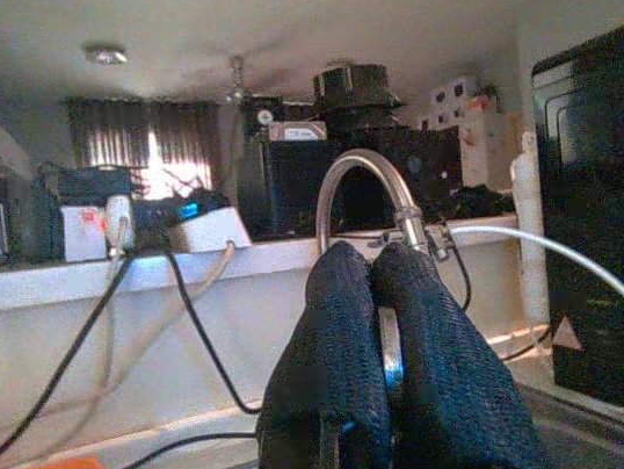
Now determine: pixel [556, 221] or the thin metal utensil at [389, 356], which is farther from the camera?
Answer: Pixel [556, 221]
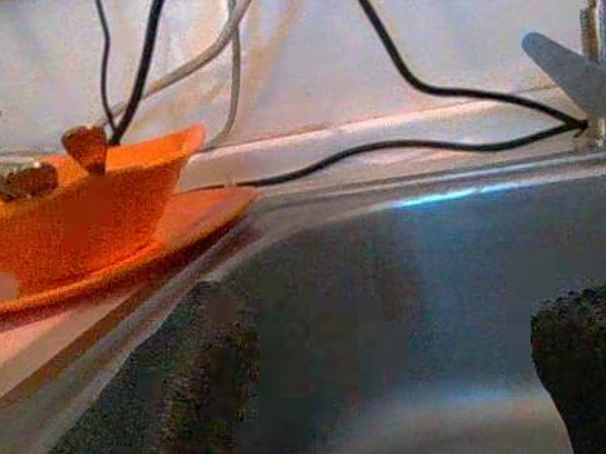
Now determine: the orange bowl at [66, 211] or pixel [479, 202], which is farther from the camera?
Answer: Pixel [479, 202]
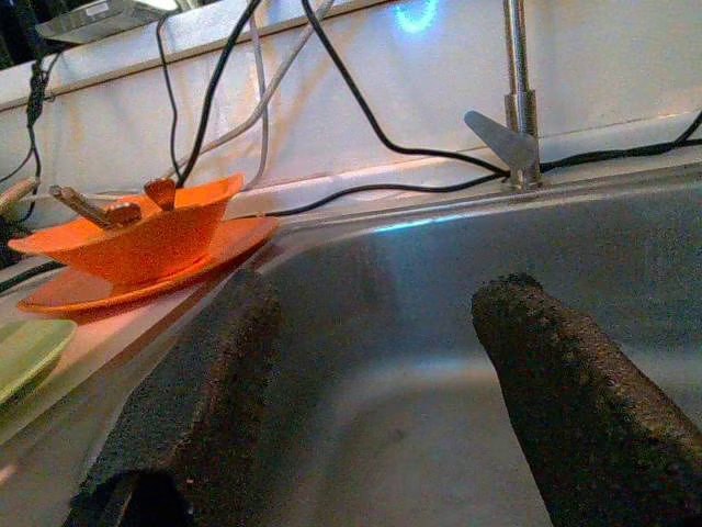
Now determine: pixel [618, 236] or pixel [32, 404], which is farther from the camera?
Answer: Pixel [618, 236]
